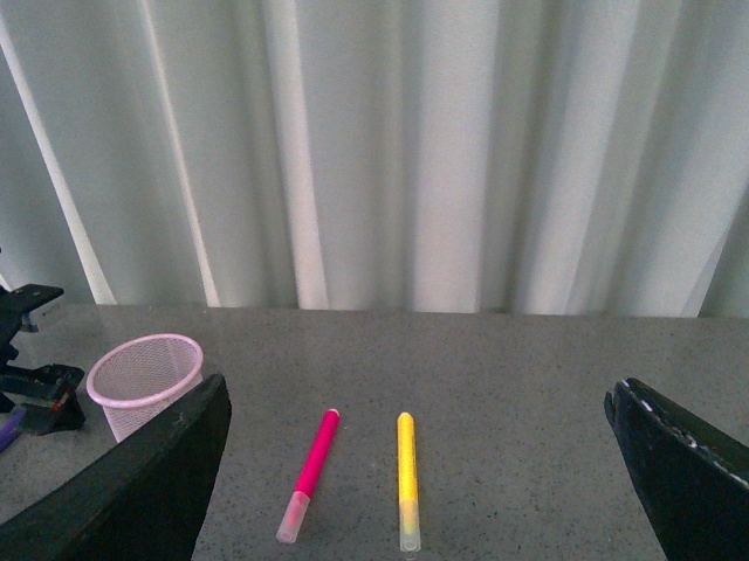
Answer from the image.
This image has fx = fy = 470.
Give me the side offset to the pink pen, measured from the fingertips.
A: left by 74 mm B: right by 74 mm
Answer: A
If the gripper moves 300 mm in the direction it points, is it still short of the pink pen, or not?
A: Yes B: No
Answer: B
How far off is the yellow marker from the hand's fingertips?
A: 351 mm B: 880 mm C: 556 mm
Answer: A
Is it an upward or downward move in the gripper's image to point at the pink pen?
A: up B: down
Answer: B
